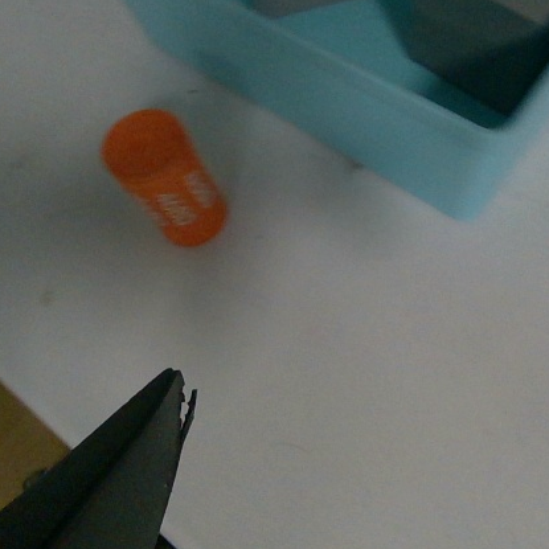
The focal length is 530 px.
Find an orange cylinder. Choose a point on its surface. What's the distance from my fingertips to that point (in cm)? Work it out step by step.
Where the fingertips would meet: pixel (374, 373), depth ≈ 10.0 cm
Orange cylinder: pixel (151, 156), depth ≈ 27.2 cm
Ahead = object depth - fingertip depth = 27.2 - 10.0 = 17.2 cm
Right of the fingertips ≈ -10.2 cm
Down from the fingertips ≈ -7.3 cm
Distance = √(ahead² + right² + down²) = √(17.2² + (-10.2)² + (-7.3)²) = 21.3 cm
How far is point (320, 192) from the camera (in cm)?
34.5
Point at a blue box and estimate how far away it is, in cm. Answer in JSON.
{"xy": [330, 69], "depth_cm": 25.2}
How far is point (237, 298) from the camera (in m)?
0.321
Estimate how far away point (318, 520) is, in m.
0.267
